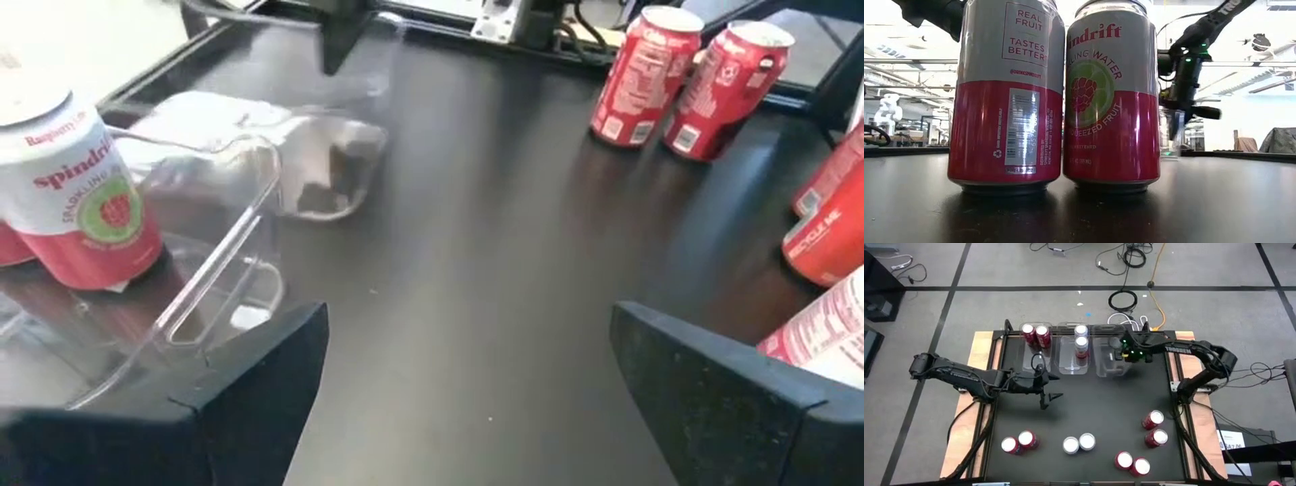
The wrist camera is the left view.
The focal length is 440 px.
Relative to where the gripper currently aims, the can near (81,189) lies 201 mm to the left and 6 mm up.
